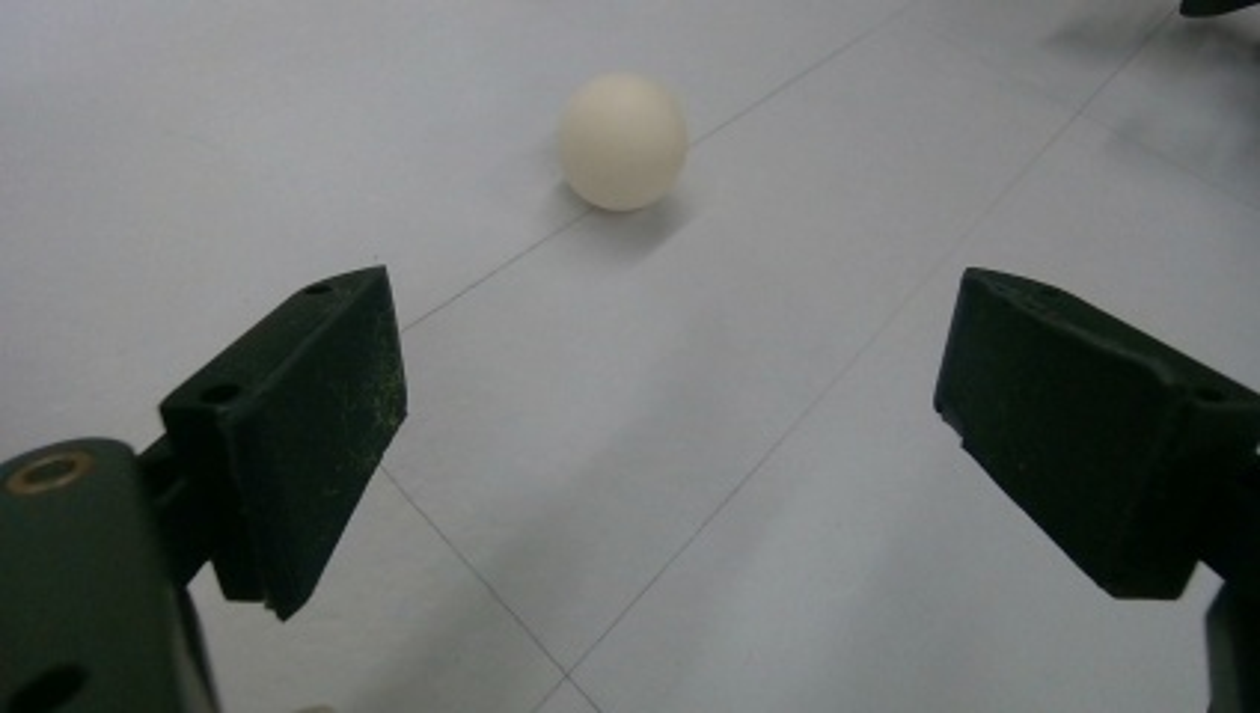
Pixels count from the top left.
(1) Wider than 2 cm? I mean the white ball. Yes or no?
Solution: yes
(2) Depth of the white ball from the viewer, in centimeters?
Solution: About 17.9 cm from the camera.
